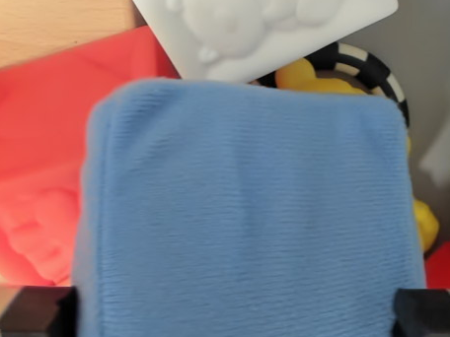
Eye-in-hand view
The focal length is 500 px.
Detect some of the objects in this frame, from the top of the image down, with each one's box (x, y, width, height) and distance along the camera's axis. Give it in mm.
- black and white ring: [306, 42, 104, 84]; 170 mm
- yellow plastic toy: [275, 59, 165, 193]; 158 mm

